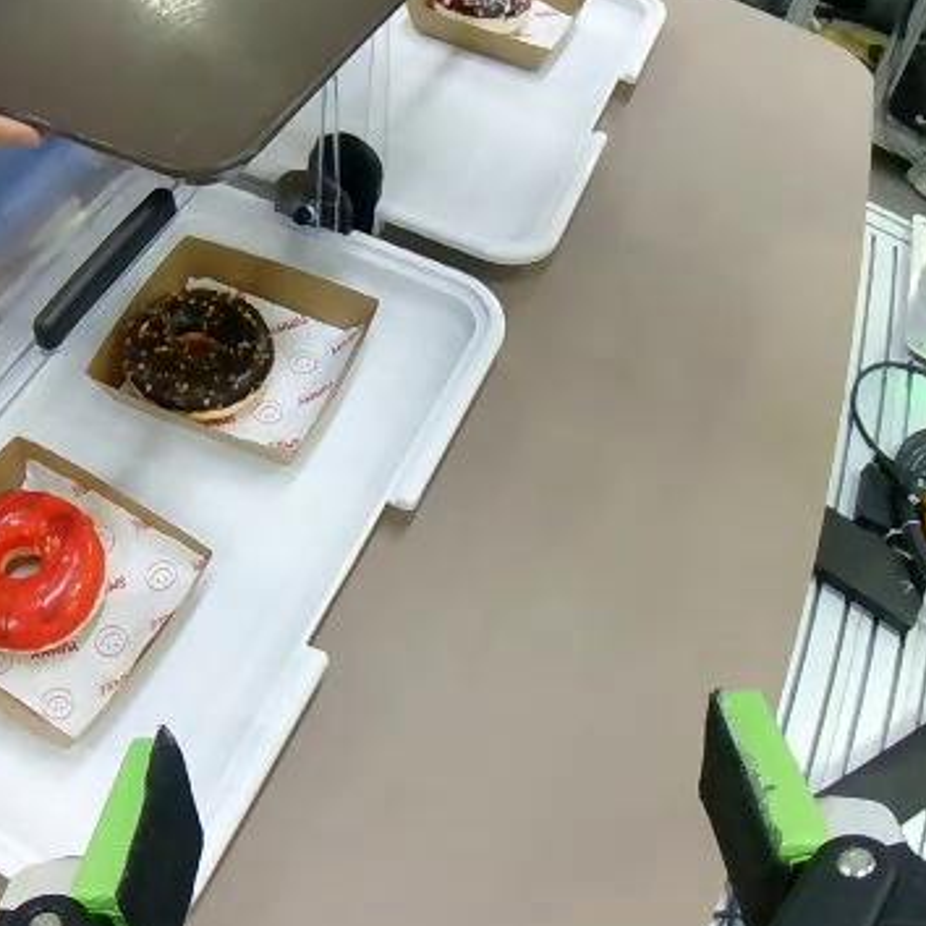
For a robot that picked up the red donut at <17, 610>, which way would it carry it to reach the chocolate donut at <197, 349>, left or right in the frame?
A) left B) right
=> B
is the chocolate donut at <197, 349> more than 60 millimeters across
A) Yes B) No
=> A
In the wrist camera's frame, what's the left/right, up/down and forward/back translation from the dark tray at <150, 9> to the red donut at <17, 610>?
A) right: 68 millimeters, down: 314 millimeters, forward: 14 millimeters B) left: 68 millimeters, up: 314 millimeters, forward: 14 millimeters C) left: 68 millimeters, down: 314 millimeters, forward: 14 millimeters D) right: 68 millimeters, up: 314 millimeters, forward: 14 millimeters
=> C
To reach the chocolate donut at <197, 349> in this image, which way should the dark tray at <150, 9> go vertically?
A) up B) down
=> B
